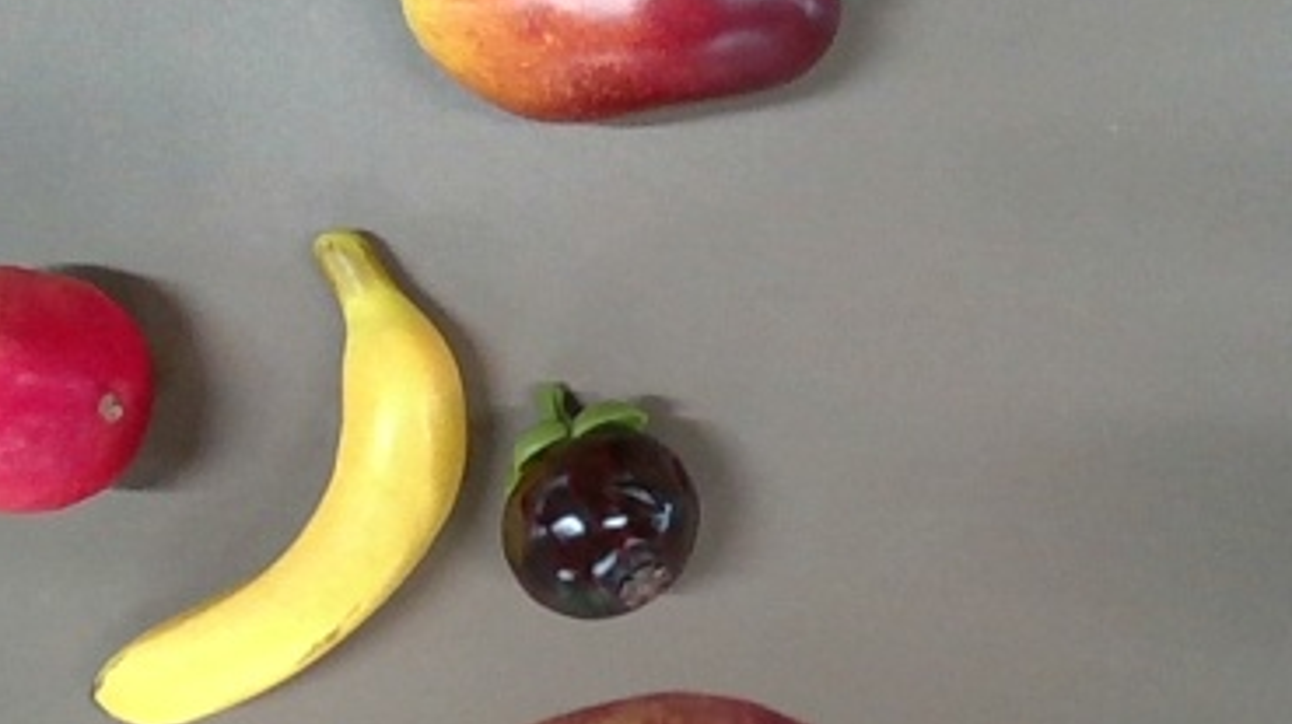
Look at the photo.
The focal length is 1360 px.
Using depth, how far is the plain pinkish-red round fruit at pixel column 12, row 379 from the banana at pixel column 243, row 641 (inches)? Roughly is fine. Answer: Close to 4 in.
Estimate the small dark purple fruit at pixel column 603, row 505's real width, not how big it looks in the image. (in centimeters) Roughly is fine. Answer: It's about 6 cm across.
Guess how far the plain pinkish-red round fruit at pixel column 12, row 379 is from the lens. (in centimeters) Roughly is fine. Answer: Its depth is about 39 cm.
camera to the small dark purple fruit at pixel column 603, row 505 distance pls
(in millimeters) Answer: It's 400 mm away.
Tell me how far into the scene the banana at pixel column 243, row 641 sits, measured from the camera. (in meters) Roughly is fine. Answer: The depth is 0.44 m.
